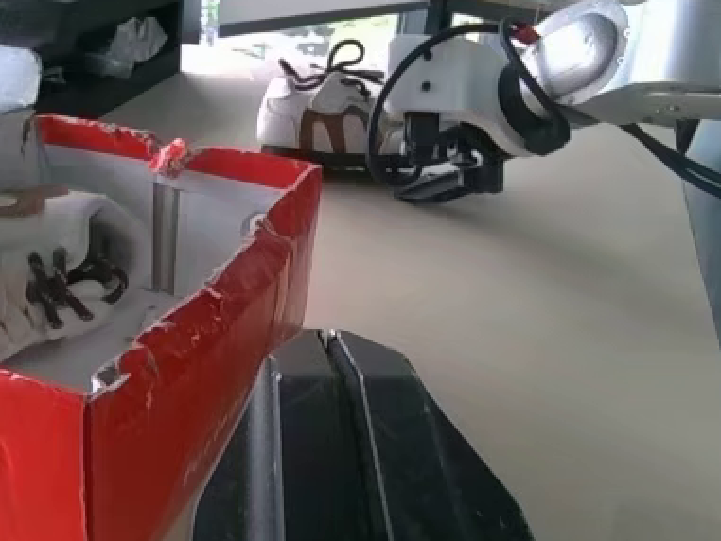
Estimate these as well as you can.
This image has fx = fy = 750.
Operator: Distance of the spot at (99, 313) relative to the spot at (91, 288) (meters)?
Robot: 0.009 m
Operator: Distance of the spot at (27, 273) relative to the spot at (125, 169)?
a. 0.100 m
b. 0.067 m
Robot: b
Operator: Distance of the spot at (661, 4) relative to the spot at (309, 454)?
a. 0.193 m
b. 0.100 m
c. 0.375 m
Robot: c
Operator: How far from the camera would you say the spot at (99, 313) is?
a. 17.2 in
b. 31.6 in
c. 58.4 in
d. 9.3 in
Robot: d
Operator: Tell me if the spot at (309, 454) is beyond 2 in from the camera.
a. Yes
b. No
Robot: a
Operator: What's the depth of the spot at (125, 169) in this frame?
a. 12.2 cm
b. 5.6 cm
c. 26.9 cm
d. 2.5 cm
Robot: c
